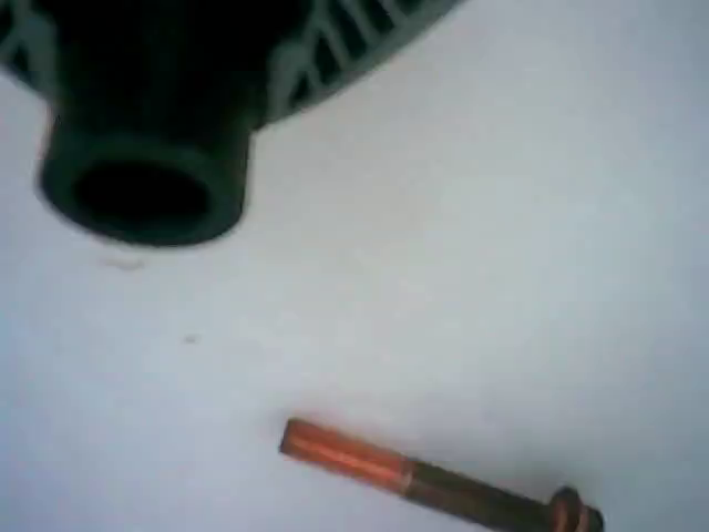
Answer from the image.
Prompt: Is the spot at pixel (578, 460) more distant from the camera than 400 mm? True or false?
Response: false

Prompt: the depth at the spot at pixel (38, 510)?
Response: 181 mm

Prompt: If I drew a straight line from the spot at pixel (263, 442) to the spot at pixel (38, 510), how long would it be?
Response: 83 mm

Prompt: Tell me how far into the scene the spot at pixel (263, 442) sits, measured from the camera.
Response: 199 mm

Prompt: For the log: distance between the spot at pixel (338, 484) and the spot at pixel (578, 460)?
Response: 98 mm

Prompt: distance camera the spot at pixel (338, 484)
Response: 194 mm

